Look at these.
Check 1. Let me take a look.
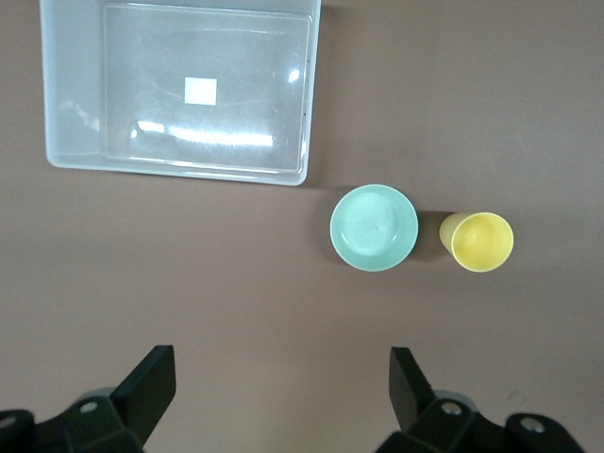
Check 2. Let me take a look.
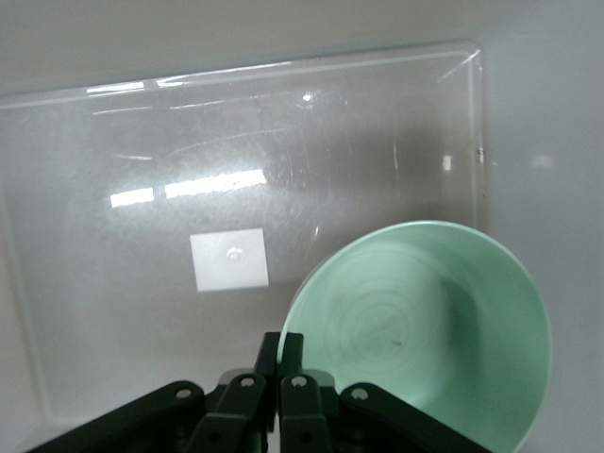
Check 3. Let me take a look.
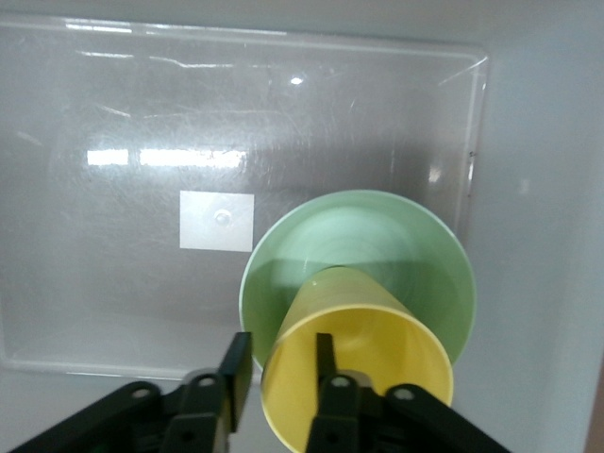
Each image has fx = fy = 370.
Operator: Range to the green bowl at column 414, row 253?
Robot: Maybe 22.2 cm.
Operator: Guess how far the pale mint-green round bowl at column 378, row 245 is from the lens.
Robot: That's 22.8 cm.
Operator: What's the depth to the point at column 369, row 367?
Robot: The camera is 21.2 cm from the point at column 369, row 367.
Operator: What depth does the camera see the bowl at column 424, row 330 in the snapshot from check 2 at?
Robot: 19.9 cm from the camera.
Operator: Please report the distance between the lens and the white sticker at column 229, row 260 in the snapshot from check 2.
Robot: Roughly 22.4 cm from the viewpoint.
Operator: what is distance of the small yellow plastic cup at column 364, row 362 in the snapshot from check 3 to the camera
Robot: That's 21.7 cm.
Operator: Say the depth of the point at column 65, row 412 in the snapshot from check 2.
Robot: Somewhere near 24.7 cm.
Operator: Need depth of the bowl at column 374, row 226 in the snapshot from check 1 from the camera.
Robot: It's about 54.2 cm away.
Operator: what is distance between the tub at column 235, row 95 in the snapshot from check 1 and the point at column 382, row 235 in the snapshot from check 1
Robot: I get 29.3 cm.
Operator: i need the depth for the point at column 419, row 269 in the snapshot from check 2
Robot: That's 19.3 cm.
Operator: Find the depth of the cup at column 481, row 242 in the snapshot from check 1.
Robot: Depth: 50.9 cm.
